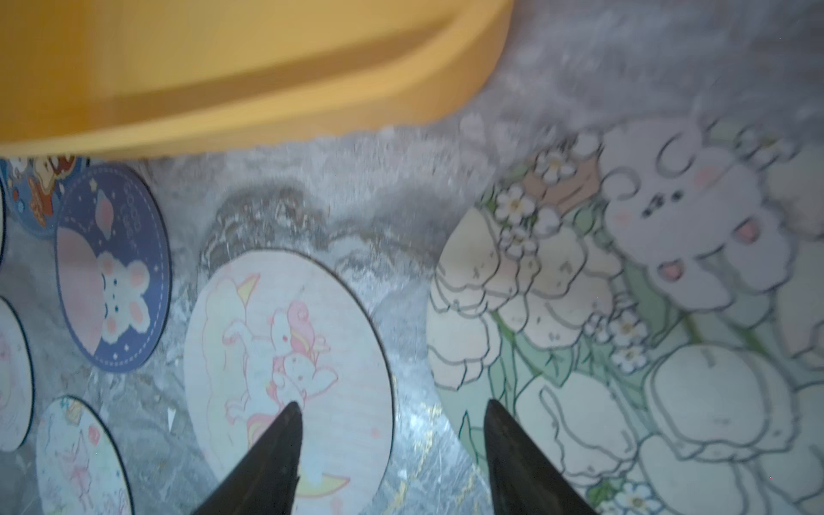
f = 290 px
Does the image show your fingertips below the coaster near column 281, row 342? Yes.
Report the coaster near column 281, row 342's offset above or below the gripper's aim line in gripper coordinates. Down: 5.3 centimeters.
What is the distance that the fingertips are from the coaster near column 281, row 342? 13.3 centimeters.
